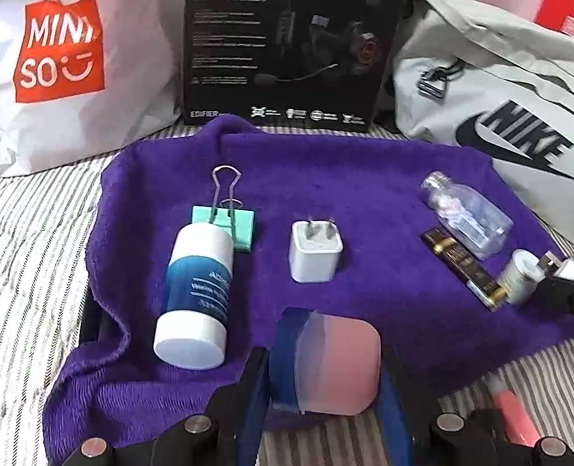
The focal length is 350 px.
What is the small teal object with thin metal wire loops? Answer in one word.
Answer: Clip
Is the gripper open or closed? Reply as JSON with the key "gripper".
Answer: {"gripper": "closed"}
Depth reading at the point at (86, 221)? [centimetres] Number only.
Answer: 25.0
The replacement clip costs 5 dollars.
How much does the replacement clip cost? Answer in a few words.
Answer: 5 dollars
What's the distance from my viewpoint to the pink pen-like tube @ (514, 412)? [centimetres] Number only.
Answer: 15.3
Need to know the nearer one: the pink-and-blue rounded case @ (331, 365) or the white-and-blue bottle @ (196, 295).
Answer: pink-and-blue rounded case
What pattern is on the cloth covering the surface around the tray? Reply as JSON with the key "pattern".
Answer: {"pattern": "stripes"}
